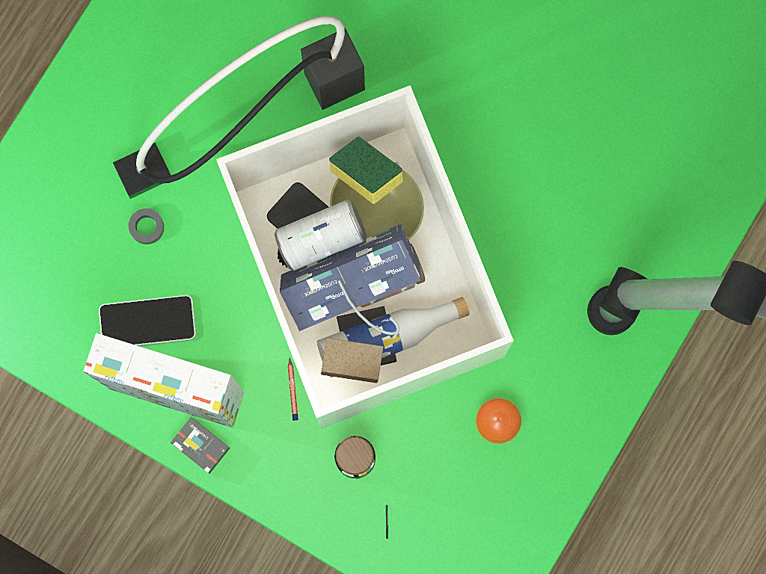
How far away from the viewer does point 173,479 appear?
350.5 cm

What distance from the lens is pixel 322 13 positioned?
3001 mm

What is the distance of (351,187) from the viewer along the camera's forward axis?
2.87 metres

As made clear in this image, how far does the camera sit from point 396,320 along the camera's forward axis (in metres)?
2.85

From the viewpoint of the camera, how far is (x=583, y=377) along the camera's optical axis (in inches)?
114.92

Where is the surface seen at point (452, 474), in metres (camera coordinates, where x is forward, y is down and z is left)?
(2.898, 0.285, -0.106)

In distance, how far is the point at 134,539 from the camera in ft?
11.45

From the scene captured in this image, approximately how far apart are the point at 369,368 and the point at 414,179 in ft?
1.12

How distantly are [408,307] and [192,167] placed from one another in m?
0.40

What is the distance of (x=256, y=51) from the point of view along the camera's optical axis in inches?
106.26

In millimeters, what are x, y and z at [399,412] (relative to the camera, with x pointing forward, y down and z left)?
(2911, 191, -26)

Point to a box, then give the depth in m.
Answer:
(200, 445), 2.877 m

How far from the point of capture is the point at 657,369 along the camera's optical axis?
292.1cm

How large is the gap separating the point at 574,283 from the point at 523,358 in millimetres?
141

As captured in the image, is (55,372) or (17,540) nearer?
(55,372)

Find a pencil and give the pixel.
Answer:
(292, 391)

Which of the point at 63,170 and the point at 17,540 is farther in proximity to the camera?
the point at 17,540

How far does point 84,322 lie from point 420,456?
1.820 feet

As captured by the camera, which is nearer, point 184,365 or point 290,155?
point 184,365
